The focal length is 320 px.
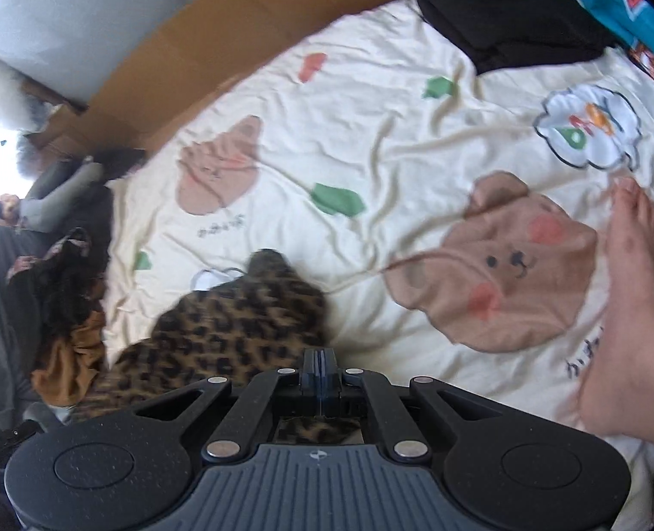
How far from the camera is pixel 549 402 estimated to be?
0.223m

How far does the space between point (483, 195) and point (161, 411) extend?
0.321m

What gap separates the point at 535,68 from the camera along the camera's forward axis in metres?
0.291

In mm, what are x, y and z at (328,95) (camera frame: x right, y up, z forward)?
(3, 258, 437)

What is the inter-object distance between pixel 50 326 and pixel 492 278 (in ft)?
2.428

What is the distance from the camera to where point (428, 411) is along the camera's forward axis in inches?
2.92

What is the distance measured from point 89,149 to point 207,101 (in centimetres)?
40.9

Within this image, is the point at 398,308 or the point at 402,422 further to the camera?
the point at 398,308

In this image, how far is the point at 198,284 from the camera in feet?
1.470

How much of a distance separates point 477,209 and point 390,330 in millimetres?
150

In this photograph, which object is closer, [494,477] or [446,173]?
[494,477]

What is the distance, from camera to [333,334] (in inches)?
12.80

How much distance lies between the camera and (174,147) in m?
0.597

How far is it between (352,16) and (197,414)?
0.618 m

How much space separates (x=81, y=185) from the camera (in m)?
0.599

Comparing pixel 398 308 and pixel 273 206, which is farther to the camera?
pixel 273 206

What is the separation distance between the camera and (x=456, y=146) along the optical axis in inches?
12.66

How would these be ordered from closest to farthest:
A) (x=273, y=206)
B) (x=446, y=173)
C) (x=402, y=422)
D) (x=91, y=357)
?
(x=402, y=422) → (x=446, y=173) → (x=273, y=206) → (x=91, y=357)

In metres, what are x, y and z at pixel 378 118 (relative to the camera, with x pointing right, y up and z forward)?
(0.068, 0.193, 0.384)

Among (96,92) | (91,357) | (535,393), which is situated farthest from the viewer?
(96,92)

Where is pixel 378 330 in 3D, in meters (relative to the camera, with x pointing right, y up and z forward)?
(0.051, -0.064, 0.311)

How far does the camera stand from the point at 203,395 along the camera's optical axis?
78mm

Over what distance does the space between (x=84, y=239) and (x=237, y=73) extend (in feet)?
1.630
